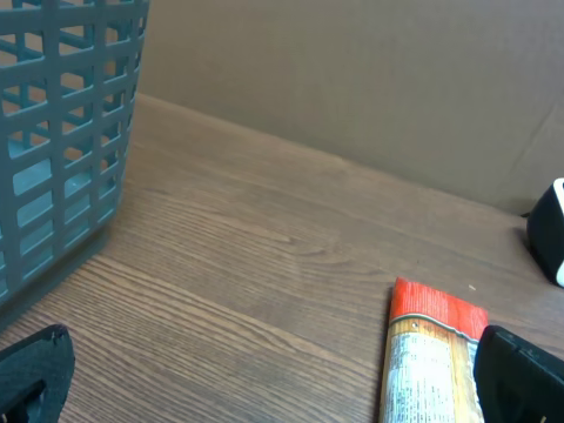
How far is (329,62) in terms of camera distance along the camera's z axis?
0.578m

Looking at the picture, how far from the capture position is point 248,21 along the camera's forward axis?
1.930ft

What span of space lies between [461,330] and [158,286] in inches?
9.78

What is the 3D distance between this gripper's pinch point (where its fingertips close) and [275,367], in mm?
201

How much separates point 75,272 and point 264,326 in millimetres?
163

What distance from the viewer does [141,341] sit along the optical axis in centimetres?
27.1

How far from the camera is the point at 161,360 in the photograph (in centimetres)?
26.2

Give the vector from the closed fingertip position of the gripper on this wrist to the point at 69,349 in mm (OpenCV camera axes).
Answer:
(-50, 1, 0)

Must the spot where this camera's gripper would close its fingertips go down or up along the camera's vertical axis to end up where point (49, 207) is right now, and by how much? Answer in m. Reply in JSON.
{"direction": "up", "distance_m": 0.036}

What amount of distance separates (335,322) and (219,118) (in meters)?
0.461

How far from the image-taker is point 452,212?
1.810ft

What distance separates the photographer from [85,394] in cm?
23.1

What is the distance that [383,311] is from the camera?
0.352 metres

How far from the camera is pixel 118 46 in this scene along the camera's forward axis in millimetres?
227

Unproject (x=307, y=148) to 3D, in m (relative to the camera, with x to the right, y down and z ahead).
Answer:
(0.040, -0.102, 0.622)

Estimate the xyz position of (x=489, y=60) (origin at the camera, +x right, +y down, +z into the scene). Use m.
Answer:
(0.275, -0.200, 0.514)

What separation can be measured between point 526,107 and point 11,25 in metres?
0.583

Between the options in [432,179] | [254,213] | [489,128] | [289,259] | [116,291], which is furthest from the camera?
[432,179]

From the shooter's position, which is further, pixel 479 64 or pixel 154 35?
pixel 154 35

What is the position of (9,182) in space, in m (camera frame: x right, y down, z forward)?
(-0.138, -0.015, 0.187)

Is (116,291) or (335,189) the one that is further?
(335,189)

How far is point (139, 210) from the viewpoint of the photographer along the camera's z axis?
39.3 cm

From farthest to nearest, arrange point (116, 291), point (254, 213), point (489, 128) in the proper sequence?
1. point (489, 128)
2. point (254, 213)
3. point (116, 291)

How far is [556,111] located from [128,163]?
1.843 ft

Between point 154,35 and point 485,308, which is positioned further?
point 154,35

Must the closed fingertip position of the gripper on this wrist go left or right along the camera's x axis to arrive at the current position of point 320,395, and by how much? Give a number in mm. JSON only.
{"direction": "right", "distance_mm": 31}

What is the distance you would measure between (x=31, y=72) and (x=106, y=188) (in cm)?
13.3
